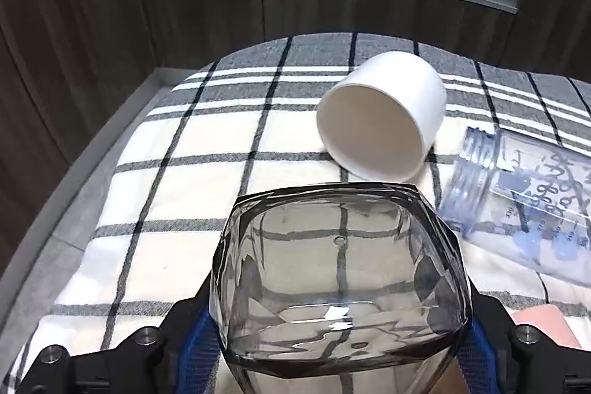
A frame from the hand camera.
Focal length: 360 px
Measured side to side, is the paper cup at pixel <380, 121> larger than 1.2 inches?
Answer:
Yes.
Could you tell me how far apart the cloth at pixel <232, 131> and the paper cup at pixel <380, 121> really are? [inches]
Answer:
4 inches.
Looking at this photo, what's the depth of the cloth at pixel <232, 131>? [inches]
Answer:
10 inches.
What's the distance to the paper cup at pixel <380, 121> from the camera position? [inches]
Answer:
7 inches.
